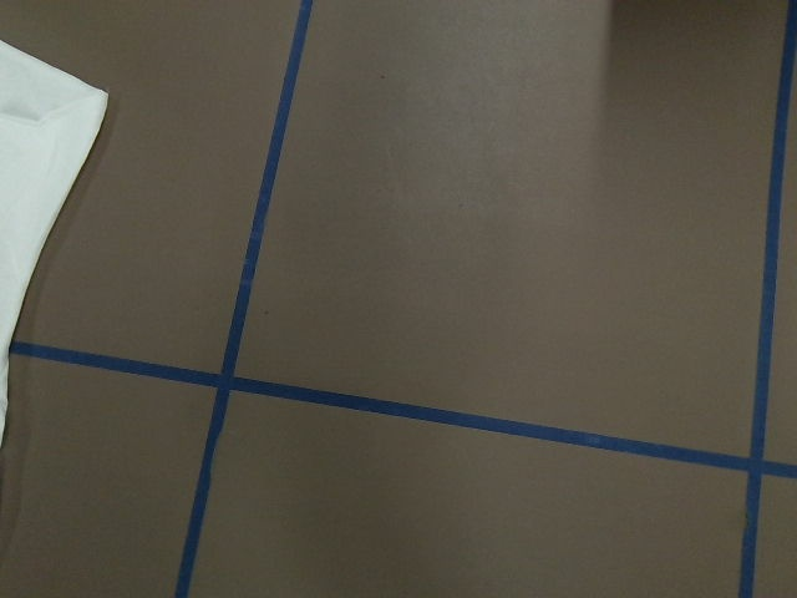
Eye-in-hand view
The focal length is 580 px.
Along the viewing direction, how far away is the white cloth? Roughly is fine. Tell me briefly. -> About 47 cm from the camera.
